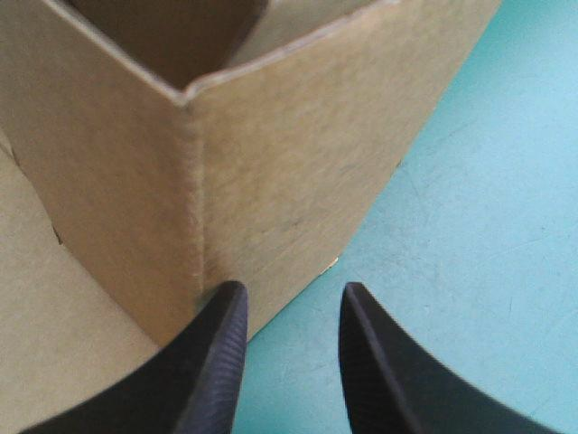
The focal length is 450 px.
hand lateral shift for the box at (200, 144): Left 15 millimeters.
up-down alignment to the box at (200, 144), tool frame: Up 56 millimeters.
